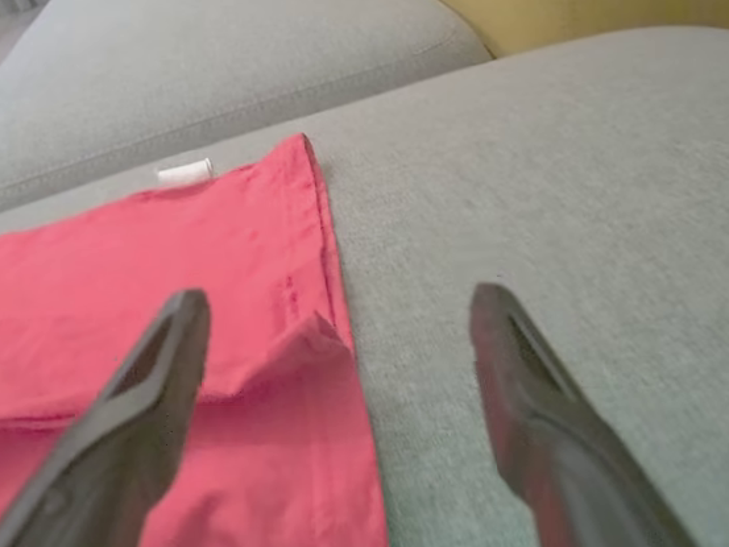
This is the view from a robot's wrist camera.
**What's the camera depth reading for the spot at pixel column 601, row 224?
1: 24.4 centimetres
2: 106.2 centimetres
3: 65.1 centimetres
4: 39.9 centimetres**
1

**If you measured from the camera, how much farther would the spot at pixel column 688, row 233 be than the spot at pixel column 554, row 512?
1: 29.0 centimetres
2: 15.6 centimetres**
2

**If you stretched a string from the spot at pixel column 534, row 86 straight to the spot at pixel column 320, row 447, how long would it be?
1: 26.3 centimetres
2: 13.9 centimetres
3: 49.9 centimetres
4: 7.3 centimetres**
1

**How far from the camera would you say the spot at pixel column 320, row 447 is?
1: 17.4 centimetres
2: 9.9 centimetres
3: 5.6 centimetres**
1

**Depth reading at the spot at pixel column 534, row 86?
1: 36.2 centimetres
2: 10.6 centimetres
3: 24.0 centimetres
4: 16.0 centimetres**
1

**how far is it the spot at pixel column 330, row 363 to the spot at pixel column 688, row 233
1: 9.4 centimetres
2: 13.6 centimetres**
2

